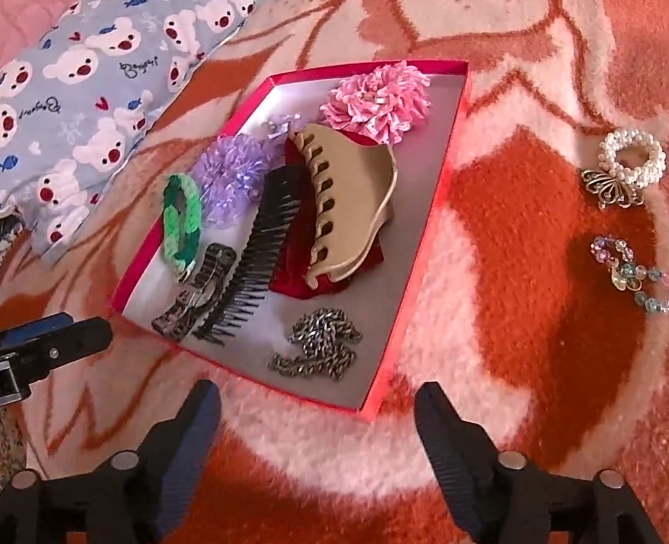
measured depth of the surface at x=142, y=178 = 39.9 centimeters
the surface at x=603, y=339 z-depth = 16.1 centimeters
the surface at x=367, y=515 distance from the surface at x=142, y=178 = 42.0 centimeters
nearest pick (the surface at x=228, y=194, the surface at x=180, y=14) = the surface at x=228, y=194
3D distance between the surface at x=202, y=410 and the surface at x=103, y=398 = 20.2 centimeters
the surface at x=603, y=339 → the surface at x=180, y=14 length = 61.5 centimeters
